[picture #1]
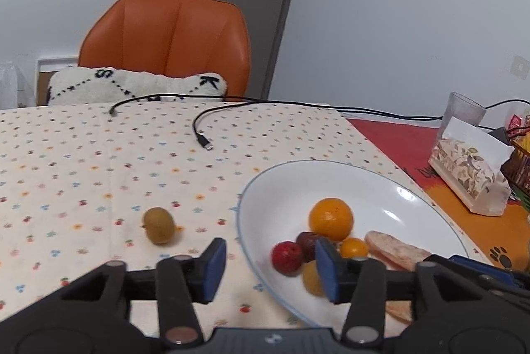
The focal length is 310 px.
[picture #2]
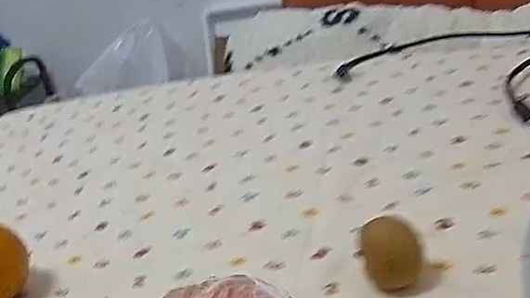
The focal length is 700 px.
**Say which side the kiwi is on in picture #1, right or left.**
left

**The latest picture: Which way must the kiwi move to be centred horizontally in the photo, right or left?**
left

